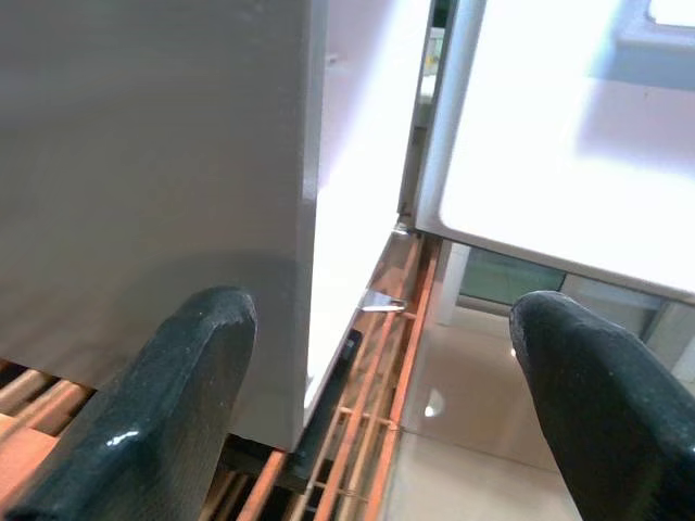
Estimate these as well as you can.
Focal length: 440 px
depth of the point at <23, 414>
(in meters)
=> 0.319 m
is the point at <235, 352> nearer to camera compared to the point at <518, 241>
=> Yes
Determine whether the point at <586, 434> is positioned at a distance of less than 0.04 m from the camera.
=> No
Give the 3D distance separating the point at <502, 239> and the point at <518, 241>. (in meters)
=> 0.019 m
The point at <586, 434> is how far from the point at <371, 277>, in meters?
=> 0.397 m
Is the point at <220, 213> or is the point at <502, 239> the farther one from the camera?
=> The point at <502, 239>
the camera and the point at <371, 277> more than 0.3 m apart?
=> Yes
